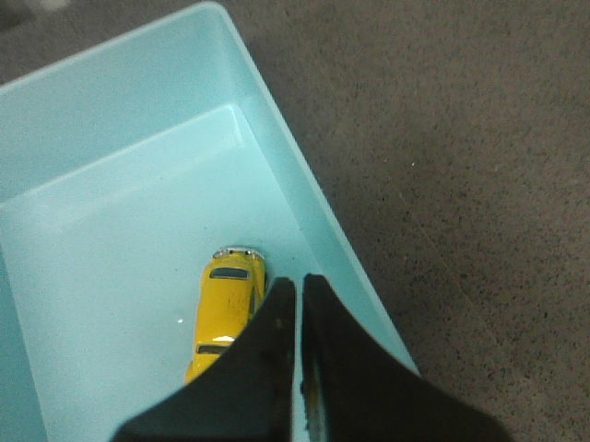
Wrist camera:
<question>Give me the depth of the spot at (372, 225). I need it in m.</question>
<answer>~0.352 meters</answer>
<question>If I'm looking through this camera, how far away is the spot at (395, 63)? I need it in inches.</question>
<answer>~15.9 inches</answer>
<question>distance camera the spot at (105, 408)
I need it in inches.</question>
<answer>~12.3 inches</answer>
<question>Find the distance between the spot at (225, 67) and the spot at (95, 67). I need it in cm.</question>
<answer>~9.9 centimeters</answer>
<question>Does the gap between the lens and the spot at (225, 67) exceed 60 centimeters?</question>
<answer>no</answer>
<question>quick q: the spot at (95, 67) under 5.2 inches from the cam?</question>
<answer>no</answer>
